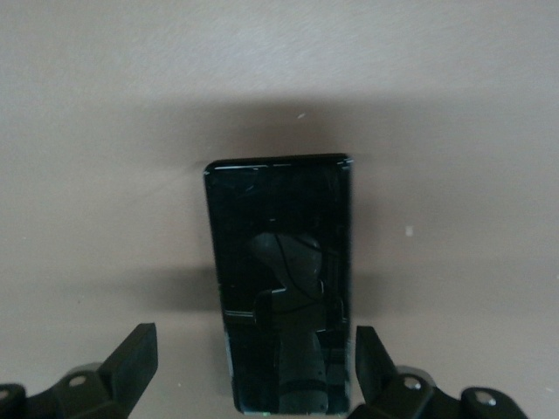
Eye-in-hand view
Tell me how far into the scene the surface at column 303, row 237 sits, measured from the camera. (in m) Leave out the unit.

0.158

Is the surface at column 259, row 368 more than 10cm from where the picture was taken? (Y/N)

Y

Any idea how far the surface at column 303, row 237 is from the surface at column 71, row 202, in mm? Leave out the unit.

126

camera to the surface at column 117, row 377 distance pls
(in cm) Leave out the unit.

11.4

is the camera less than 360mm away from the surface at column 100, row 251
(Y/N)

Y

